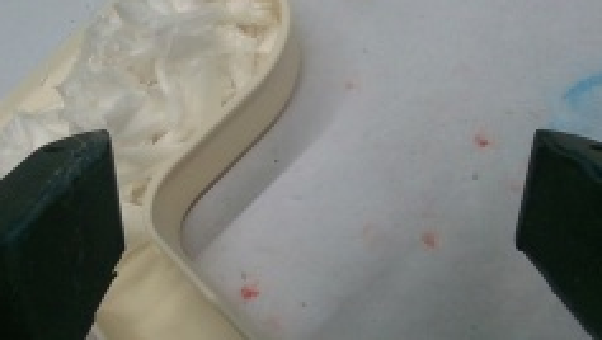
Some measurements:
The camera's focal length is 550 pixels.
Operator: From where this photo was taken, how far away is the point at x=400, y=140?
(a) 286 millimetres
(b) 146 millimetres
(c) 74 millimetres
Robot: b
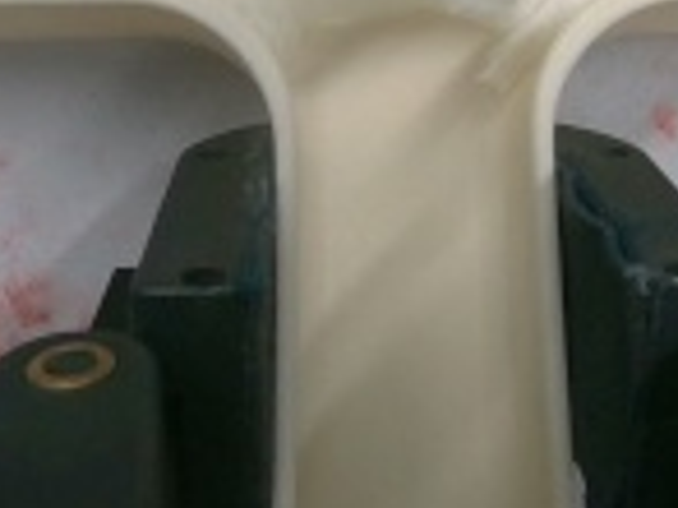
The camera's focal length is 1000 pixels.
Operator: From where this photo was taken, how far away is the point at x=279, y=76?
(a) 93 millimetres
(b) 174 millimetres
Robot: a
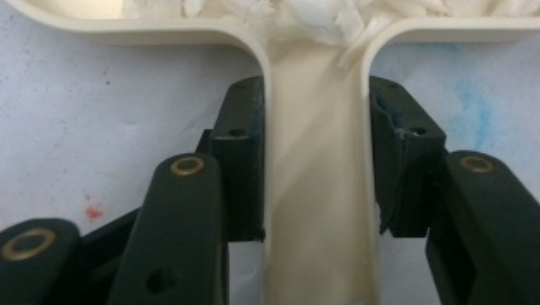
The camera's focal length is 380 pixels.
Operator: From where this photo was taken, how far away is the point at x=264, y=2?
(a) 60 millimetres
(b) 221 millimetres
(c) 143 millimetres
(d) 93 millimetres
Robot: d
